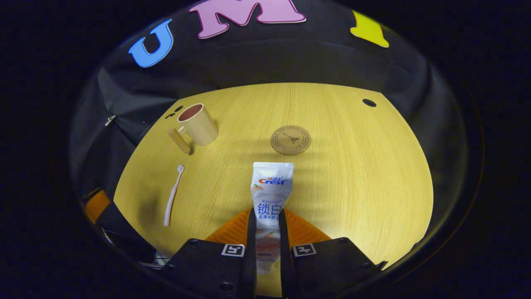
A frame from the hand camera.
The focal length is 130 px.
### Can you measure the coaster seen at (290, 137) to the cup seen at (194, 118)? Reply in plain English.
From the coaster seen at (290, 137) to the cup seen at (194, 118) it is 0.229 metres.

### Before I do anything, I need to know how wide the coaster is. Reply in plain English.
Measured across, the coaster comes to 0.092 metres.

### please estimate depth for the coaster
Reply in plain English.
The coaster appears at a camera distance of 0.302 metres.

